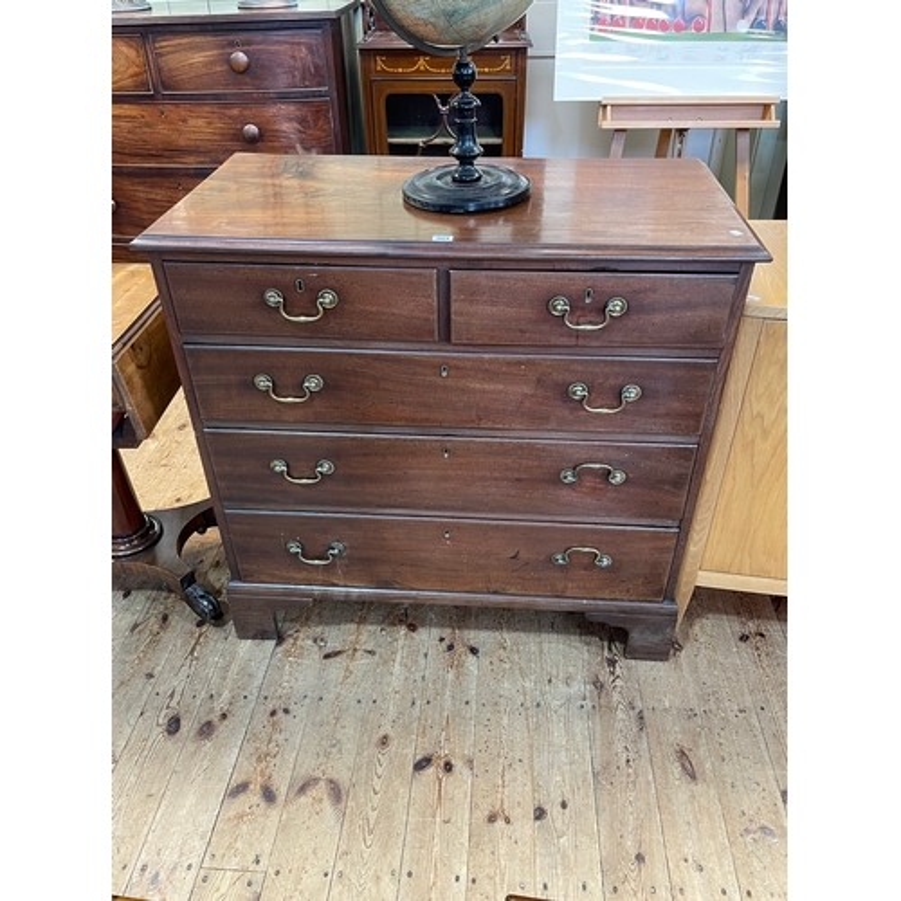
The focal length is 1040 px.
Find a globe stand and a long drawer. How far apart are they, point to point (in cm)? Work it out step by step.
Globe stand: at (465, 172), depth ≈ 183.2 cm
Long drawer: at (453, 390), depth ≈ 178.6 cm
Difference across the image ≈ 38.8 cm
Depth difference = 183.2 - 178.6 = 4.6 cm
Straight-line distance = √(difference across the image² + depth difference²) = √(38.8² + 4.6²) = 39.1 cm
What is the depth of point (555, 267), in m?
1.652
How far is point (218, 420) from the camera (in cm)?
187.8
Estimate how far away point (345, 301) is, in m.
1.710
